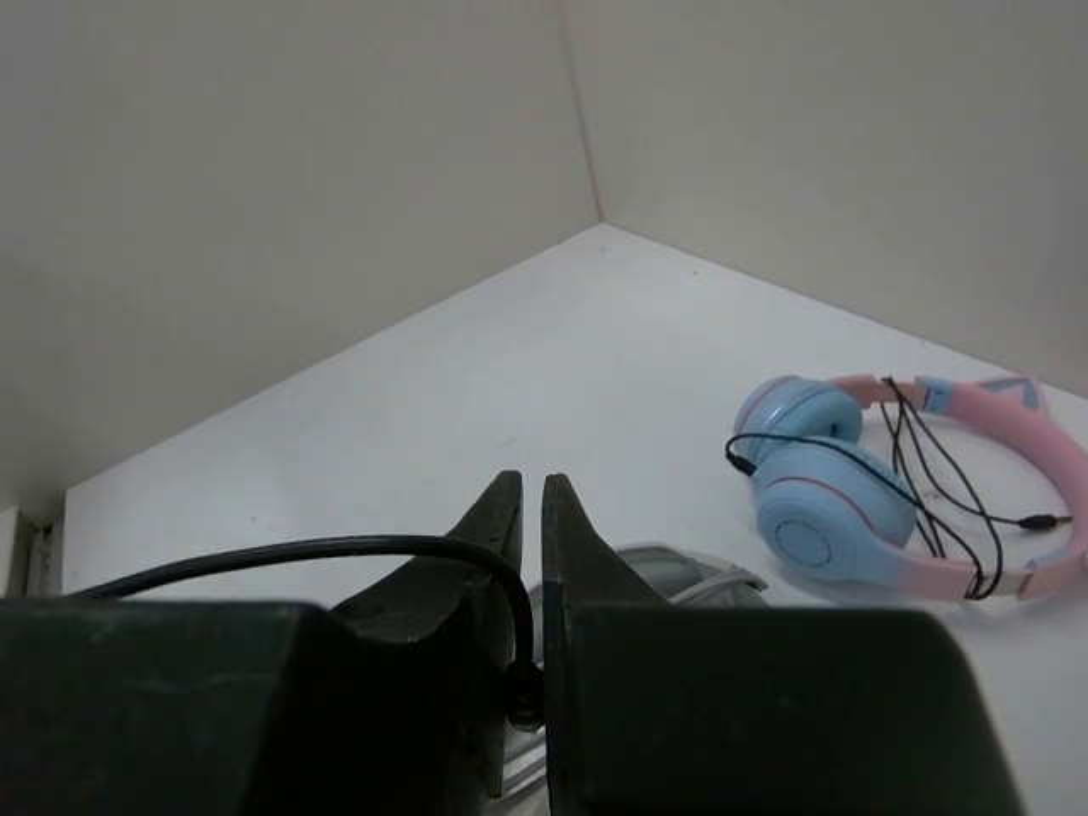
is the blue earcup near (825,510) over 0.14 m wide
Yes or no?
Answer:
No
